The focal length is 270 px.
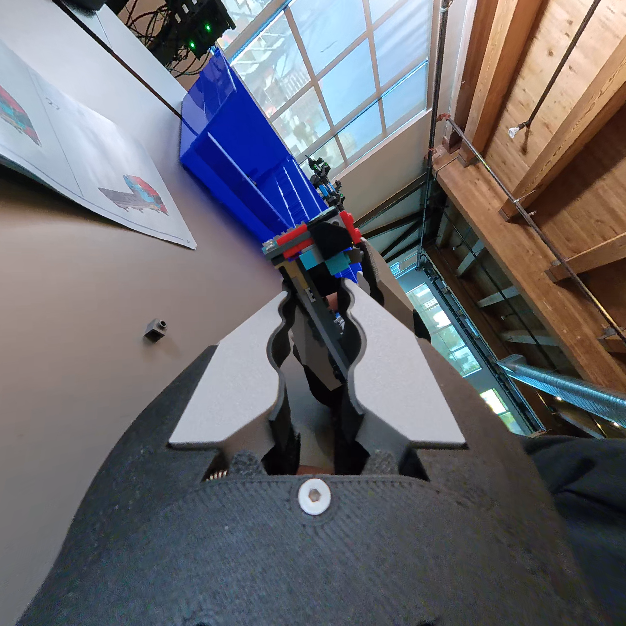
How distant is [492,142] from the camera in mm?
4197

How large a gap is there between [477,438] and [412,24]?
428.6 cm

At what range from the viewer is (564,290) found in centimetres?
419.5

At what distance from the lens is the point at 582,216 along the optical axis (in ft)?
11.22

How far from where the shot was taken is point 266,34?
7.874ft

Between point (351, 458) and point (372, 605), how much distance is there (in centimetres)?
22.4

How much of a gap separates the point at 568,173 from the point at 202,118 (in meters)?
4.62

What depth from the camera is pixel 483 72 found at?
3.20 meters

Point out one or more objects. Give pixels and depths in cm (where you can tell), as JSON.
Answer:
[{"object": "blue bin", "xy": [242, 161]}, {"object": "small dark grey brick", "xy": [154, 331], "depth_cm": 15.6}, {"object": "table", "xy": [62, 342], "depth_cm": 12.0}, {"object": "lego model", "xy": [312, 244], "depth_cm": 12.9}, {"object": "open instruction booklet", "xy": [97, 168], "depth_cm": 19.6}]

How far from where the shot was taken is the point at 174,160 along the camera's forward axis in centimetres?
32.2

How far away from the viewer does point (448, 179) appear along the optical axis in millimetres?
4863

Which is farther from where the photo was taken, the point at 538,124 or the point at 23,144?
the point at 538,124

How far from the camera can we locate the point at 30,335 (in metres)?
0.11

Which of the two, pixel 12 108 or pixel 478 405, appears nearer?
pixel 478 405

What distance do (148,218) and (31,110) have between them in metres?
0.08

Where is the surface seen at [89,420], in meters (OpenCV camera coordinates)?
(-0.094, 0.045, 0.113)

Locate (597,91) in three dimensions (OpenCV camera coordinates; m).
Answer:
(2.311, -1.797, 2.198)
